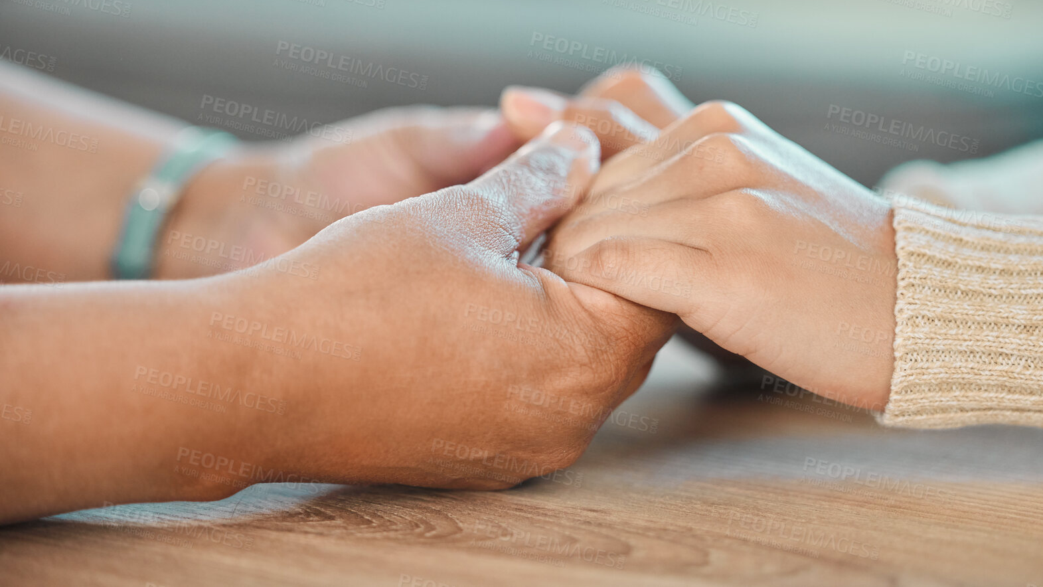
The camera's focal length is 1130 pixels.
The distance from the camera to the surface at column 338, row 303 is twenty-three centimetres.
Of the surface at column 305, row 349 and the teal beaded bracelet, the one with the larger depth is the teal beaded bracelet.
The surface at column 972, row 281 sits twenty-seven centimetres from the camera.
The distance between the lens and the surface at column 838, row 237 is twenty-seven centimetres.
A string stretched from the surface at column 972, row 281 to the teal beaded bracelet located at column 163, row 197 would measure twenty-seven centimetres.
